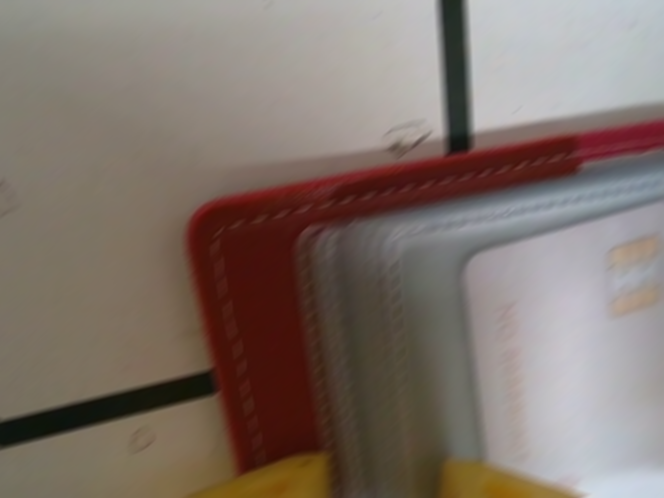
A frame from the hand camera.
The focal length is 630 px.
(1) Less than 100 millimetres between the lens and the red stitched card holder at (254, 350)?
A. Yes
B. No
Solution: A
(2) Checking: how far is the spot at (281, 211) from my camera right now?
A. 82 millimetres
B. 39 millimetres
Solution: A
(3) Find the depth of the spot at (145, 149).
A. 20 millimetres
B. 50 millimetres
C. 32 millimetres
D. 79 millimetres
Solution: D
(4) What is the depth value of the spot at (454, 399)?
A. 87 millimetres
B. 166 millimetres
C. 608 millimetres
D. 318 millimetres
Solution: A
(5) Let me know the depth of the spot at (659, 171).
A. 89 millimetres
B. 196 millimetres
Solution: A
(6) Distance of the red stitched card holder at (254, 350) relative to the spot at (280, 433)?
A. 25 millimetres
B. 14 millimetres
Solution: B
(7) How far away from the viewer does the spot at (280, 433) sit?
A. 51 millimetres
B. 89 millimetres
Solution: B
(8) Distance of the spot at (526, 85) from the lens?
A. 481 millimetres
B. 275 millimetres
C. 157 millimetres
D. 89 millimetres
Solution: D
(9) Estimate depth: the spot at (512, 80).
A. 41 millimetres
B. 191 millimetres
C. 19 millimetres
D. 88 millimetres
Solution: D
